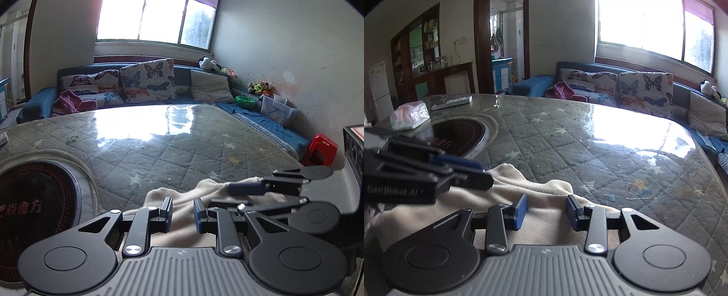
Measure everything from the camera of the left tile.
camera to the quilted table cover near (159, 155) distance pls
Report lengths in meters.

0.308 meters

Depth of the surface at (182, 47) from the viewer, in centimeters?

238.1 centimeters

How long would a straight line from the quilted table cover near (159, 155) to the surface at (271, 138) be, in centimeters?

138.1 centimeters

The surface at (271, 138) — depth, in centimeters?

138.1 centimeters

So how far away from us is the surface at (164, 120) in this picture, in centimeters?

44.0 centimeters

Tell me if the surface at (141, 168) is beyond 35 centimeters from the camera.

nope

